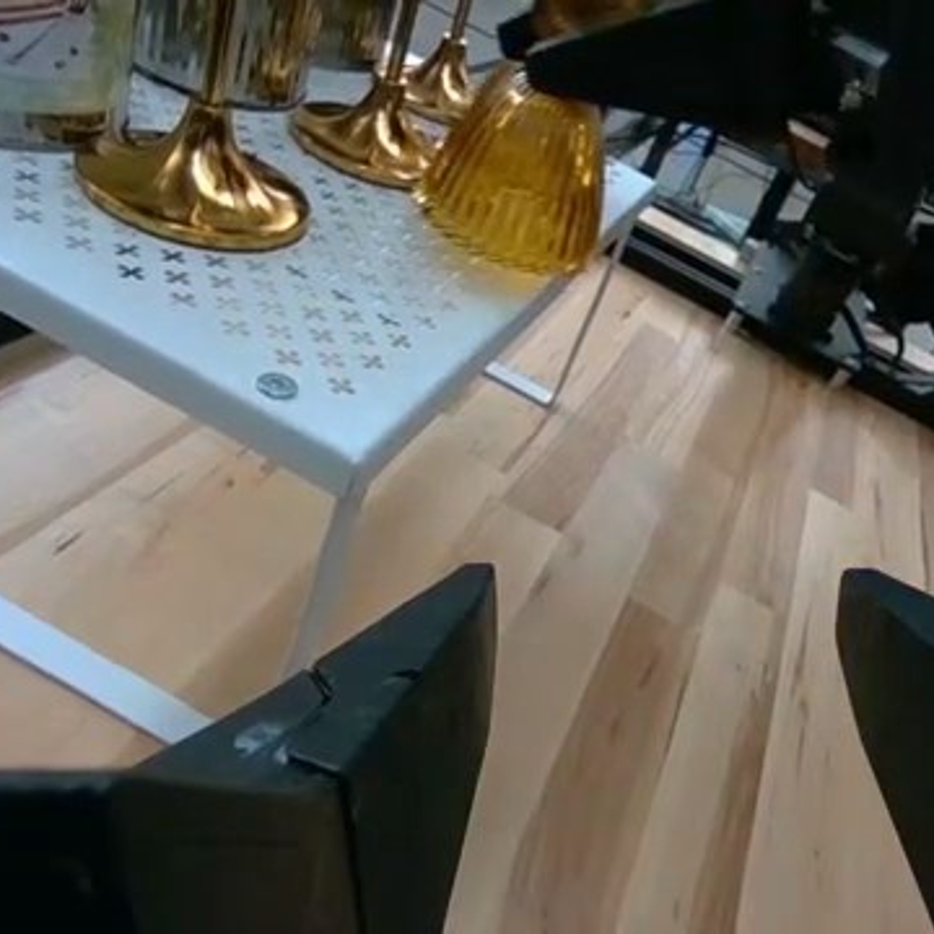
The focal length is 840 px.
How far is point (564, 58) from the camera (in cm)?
25.4
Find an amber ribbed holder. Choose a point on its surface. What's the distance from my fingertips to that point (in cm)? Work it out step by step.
Where the fingertips would meet: at (672, 622), depth: about 11.0 cm
Amber ribbed holder: at (512, 185), depth: about 28.0 cm
Ahead = object depth - fingertip depth = 28.0 - 11.0 = 17.0 cm
Right of the fingertips: about -3.8 cm
Down from the fingertips: about -11.6 cm
Distance = sqrt(ahead^2 + right^2 + down^2) = sqrt(17.0^2 + (-3.8)^2 + (-11.6)^2) = 20.9 cm
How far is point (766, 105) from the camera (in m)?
0.251
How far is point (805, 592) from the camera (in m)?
0.504
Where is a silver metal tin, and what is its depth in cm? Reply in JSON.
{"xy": [3, 73], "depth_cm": 23.1}
